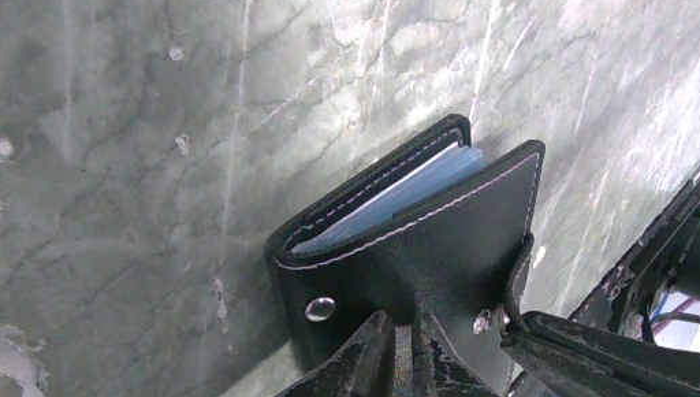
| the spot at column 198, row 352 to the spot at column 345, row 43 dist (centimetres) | 7.1 |
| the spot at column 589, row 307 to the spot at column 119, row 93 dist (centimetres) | 29.9 |
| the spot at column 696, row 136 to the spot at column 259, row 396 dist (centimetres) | 34.3 |
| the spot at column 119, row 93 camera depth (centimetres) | 9.7 |
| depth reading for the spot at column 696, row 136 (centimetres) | 36.4 |
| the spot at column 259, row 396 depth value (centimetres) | 14.6 |
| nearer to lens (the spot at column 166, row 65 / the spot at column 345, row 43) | spot at column 166, row 65 |
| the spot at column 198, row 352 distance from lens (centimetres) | 12.7 |
